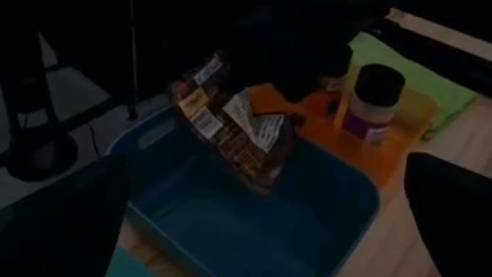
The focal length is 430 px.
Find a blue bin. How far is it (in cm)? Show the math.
Position in the image: (261, 247)
Edges: (149, 118), (334, 274)
Apparent size = sqrt((334 - 149)^2 + (274 - 118)^2) = 242 px
Real size ≈ 21.2 cm
Distance = focal length * real size / apparent size = 430 * 21.2 / 242 = 37.7 cm
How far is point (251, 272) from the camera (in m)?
0.366
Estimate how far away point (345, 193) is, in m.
0.368
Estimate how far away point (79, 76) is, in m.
2.070
